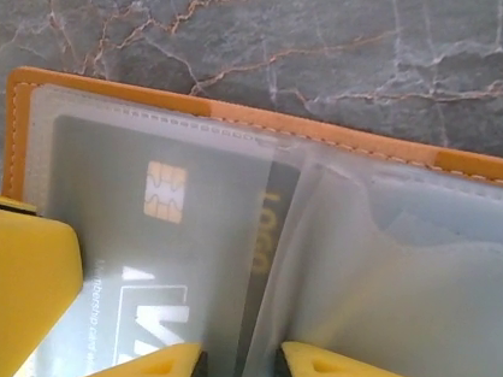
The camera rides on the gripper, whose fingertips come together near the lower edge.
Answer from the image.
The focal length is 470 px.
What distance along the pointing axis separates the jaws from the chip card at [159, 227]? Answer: 1.3 centimetres
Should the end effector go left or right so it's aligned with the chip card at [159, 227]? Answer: left
